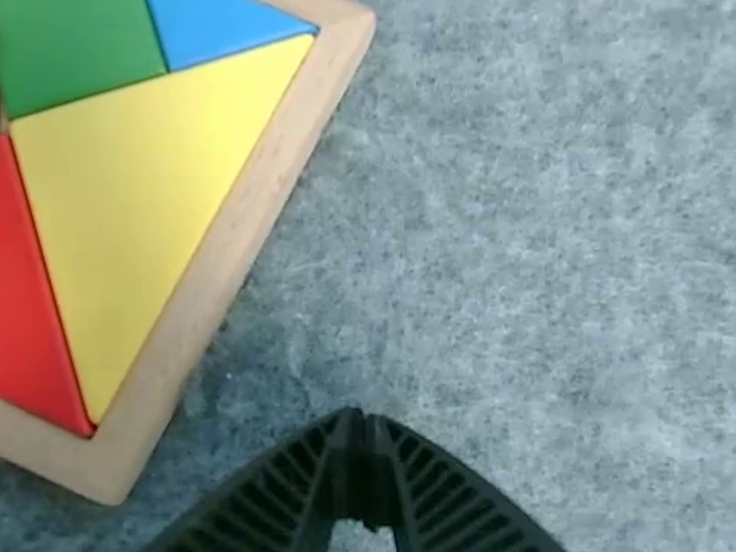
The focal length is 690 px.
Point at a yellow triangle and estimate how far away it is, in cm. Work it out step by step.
Location: (132, 168)
Edge pixels: (12, 122), (204, 230)
Apparent size = sqrt((204 - 12)^2 + (230 - 122)^2) = 220 px
Actual size ≈ 4.7 cm
Distance = focal length * actual size / apparent size = 690 * 4.7 / 220 = 14.7 cm
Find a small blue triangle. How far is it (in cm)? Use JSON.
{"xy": [205, 22], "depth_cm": 15.4}
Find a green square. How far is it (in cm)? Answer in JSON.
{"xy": [74, 26], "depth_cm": 15.2}
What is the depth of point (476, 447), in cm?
14.3
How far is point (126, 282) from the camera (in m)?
0.139
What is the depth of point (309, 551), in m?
0.098
